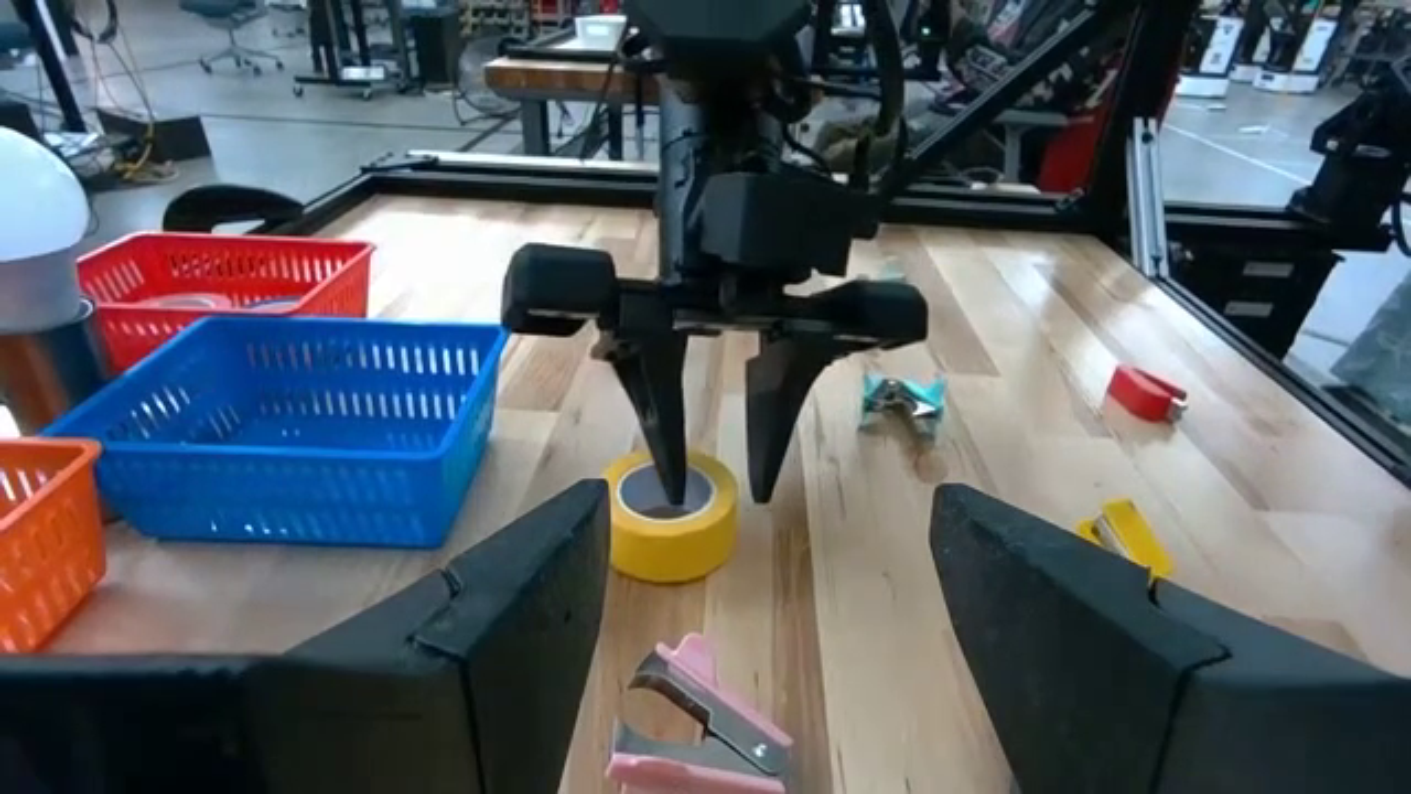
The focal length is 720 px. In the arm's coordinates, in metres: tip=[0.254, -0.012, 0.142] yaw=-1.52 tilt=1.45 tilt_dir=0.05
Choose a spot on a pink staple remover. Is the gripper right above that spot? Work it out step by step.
Pink staple remover: at (737, 762)
Where the gripper would land: below the image
Error right in the image: about 0.004 m
Error up in the image: about 0.058 m
Image right, in the arm's axes = (cos(yaw), sin(yaw)) = (cos(-1.52), sin(-1.52)) = (0.051, -0.999)
Image up, in the arm's axes = (-sin(yaw), cos(yaw)) = (0.999, 0.051)
Move = error right * image right + error up * image up = 0.004 * (0.051, -0.999) + 0.058 * (0.999, 0.051) = (0.058, -0.001) m
New position = tip + move = (0.254, -0.012) + (0.058, -0.001) = (0.312, -0.013) m
Length of the move = sqrt(0.058^2 + (-0.001)^2) = 0.058 m
Lined up (within 0.02 m)? 0.058 >= 0.02, so no
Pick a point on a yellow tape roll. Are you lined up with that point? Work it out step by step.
Yellow tape roll: at (673, 541)
Where the gripper would land: below the image
Error right in the image: about -0.021 m
Error up in the image: about 0.142 m
Image right, in the arm's axes = (cos(yaw), sin(yaw)) = (cos(-1.52), sin(-1.52)) = (0.051, -0.999)
Image up, in the arm's axes = (-sin(yaw), cos(yaw)) = (0.999, 0.051)
Move = error right * image right + error up * image up = -0.021 * (0.051, -0.999) + 0.142 * (0.999, 0.051) = (0.141, 0.028) m
New position = tip + move = (0.254, -0.012) + (0.141, 0.028) = (0.395, 0.016) m
Length of the move = sqrt(0.141^2 + 0.028^2) = 0.144 m
Lined up (within 0.02 m)? 0.144 >= 0.02, so no
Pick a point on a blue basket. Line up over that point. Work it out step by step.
Blue basket: at (292, 431)
Where the gripper would land: below the image
Error right in the image: about -0.224 m
Error up in the image: about 0.235 m
Image right, in the arm's axes = (cos(yaw), sin(yaw)) = (cos(-1.52), sin(-1.52)) = (0.051, -0.999)
Image up, in the arm's axes = (-sin(yaw), cos(yaw)) = (0.999, 0.051)
Move = error right * image right + error up * image up = -0.224 * (0.051, -0.999) + 0.235 * (0.999, 0.051) = (0.223, 0.236) m
New position = tip + move = (0.254, -0.012) + (0.223, 0.236) = (0.477, 0.224) m
Length of the move = sqrt(0.223^2 + 0.236^2) = 0.325 m
Already lined up (within 0.02 m)? 0.325 >= 0.02, so no
